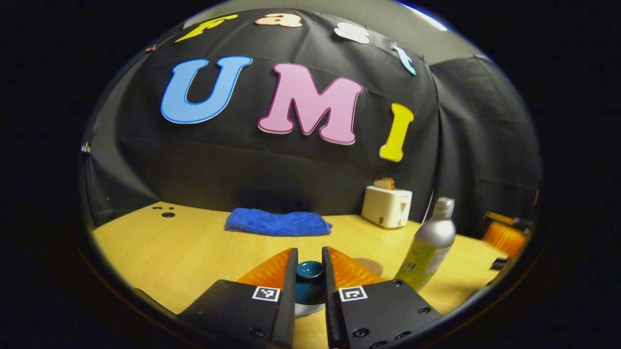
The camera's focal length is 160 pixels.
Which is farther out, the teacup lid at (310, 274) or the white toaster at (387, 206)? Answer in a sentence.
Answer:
Between the teacup lid at (310, 274) and the white toaster at (387, 206), the more distant from the lens is the white toaster.
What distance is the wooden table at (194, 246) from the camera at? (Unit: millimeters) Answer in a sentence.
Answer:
From the viewpoint of this photo, the wooden table at (194, 246) is 236 millimetres away.
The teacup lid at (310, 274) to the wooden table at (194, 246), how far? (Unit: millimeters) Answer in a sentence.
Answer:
The distance from the teacup lid at (310, 274) to the wooden table at (194, 246) is 308 millimetres.
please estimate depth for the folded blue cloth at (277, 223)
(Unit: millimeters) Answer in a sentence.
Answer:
Seen from the camera, the folded blue cloth at (277, 223) lies at a depth of 458 millimetres.
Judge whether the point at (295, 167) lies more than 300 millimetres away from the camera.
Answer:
yes
